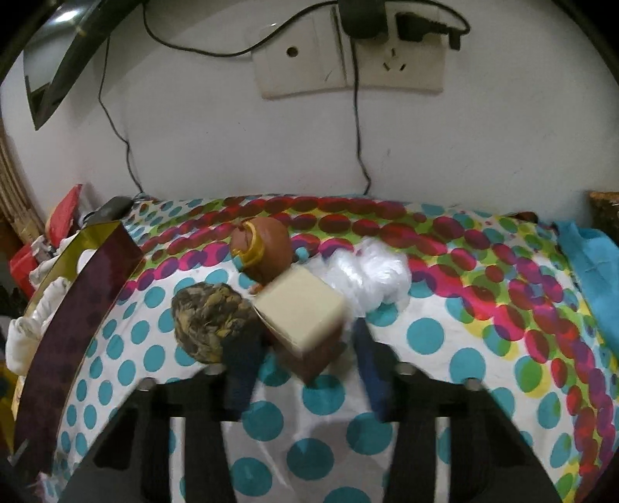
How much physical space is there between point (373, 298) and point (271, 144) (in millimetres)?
197

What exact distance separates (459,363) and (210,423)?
13.2cm

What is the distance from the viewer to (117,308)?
7.47 inches

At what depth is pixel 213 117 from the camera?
0.727 feet

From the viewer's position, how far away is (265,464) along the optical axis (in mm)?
92

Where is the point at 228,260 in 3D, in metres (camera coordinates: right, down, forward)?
(-0.073, -0.002, 0.209)

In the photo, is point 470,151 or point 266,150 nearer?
point 470,151

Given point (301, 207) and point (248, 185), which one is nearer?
point (301, 207)

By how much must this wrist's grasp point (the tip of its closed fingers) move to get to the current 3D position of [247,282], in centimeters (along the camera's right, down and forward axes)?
(-5.0, -2.1, 5.7)

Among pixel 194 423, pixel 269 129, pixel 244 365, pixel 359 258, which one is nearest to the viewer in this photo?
pixel 194 423

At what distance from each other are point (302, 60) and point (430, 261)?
20.4 centimetres

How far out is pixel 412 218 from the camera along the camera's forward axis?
8.14 inches

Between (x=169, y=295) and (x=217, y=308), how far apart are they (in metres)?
0.111

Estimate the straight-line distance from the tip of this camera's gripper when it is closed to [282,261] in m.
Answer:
0.042

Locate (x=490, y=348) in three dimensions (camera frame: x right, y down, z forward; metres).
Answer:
(0.114, 0.054, 0.111)

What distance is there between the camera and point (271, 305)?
0.092 m

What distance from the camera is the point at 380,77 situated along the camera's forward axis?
0.148 metres

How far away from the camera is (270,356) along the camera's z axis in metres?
0.139

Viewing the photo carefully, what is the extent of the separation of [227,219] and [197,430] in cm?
24.0

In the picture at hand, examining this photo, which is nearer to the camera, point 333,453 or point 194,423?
point 194,423

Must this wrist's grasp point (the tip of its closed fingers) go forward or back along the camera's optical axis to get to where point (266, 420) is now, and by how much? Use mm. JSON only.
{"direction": "back", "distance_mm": 19}

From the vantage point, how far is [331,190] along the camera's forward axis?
0.255 m

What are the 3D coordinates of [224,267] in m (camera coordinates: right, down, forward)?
(-0.074, 0.004, 0.203)

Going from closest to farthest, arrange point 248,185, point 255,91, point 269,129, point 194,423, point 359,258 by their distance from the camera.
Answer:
1. point 194,423
2. point 359,258
3. point 255,91
4. point 269,129
5. point 248,185

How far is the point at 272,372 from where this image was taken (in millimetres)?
132

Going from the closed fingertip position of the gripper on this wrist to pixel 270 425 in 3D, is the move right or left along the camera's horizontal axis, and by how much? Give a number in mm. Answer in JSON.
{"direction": "left", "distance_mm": 22}

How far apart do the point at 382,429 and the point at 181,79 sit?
0.367m
